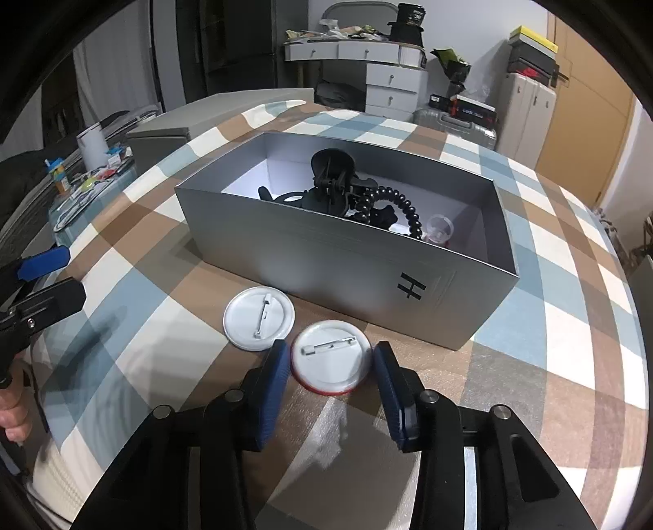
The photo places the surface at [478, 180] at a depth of 5.5 in.
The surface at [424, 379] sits 4.7 in from the camera.
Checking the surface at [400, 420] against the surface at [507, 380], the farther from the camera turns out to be the surface at [507, 380].
